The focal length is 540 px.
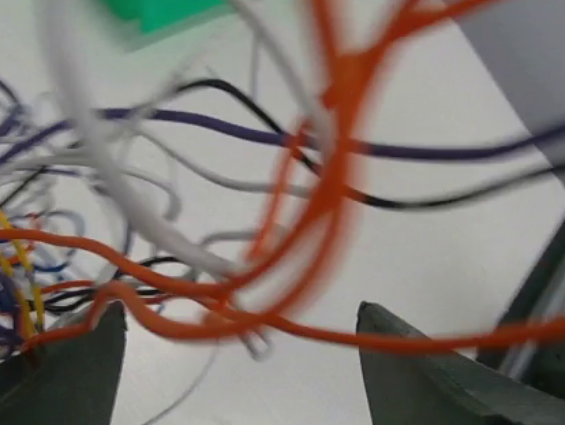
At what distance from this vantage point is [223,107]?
1.294 ft

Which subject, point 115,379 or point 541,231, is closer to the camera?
point 115,379

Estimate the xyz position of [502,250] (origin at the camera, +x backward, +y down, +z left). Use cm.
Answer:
(-52.5, 3.7, -21.0)

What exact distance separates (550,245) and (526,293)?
8.9 cm

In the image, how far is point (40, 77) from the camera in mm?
322

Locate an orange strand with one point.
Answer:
(255, 319)

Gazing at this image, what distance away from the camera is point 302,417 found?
33.8 cm

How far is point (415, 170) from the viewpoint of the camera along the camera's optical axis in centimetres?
49.4

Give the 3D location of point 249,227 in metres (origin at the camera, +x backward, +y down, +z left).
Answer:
(-0.369, 0.011, 0.023)

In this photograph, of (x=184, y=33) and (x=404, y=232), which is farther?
(x=404, y=232)

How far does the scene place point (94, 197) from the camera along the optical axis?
31.4 cm

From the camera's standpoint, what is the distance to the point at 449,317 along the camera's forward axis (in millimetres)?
451

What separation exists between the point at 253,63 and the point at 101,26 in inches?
4.67

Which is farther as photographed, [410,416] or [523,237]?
[523,237]

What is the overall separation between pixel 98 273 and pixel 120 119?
0.345 ft

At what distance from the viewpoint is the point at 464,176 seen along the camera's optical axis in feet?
1.748

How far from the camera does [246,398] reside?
32.1cm

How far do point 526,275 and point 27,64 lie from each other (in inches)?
18.55
